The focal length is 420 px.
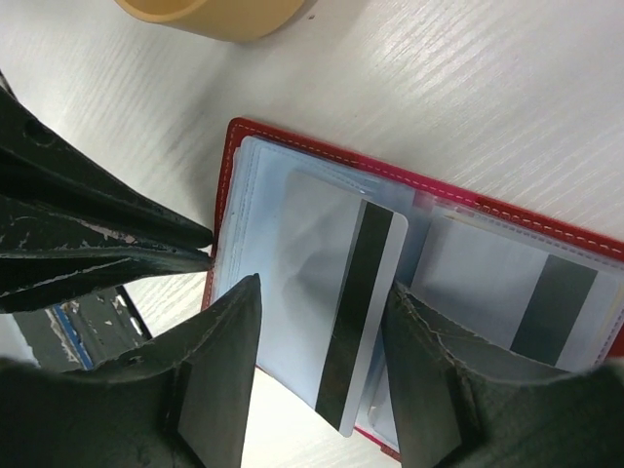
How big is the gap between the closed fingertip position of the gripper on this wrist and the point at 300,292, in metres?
0.013

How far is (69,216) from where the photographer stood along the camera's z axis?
13.7 centimetres

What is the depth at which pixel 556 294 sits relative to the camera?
0.401ft

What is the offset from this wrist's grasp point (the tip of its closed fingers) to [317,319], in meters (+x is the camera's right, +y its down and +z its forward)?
(-0.001, 0.014, 0.005)

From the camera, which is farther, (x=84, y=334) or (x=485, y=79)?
(x=84, y=334)

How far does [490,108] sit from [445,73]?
18 mm

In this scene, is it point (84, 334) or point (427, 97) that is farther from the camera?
point (84, 334)

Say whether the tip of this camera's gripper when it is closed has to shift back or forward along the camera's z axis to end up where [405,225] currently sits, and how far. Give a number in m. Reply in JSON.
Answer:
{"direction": "back", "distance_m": 0.022}

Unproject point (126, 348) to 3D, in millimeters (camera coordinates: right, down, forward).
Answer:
(-107, 66, 244)

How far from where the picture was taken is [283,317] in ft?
0.548

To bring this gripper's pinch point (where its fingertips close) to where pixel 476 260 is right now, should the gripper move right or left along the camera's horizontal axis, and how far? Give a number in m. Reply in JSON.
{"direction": "right", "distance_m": 0.050}

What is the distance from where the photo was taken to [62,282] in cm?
17.0

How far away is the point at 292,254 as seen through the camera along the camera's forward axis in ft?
0.527

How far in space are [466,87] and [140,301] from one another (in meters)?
0.192

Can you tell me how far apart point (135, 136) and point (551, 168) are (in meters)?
0.184

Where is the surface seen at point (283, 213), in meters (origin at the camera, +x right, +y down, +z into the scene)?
(-0.011, -0.008, 0.162)

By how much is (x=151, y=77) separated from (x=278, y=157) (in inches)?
3.32

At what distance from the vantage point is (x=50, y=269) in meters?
0.156

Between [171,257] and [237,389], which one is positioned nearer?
[237,389]

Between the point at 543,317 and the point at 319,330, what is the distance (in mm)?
74

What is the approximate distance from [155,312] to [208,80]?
0.123m

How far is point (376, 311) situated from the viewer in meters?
0.136

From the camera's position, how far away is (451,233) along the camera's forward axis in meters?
0.135

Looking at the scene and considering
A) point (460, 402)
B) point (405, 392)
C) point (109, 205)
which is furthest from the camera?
point (109, 205)

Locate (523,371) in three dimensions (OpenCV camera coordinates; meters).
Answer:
(0.034, 0.022, 0.066)

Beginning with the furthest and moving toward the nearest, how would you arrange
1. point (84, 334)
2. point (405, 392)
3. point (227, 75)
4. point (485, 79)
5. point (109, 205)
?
point (84, 334)
point (227, 75)
point (109, 205)
point (485, 79)
point (405, 392)

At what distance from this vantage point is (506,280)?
12.9 centimetres
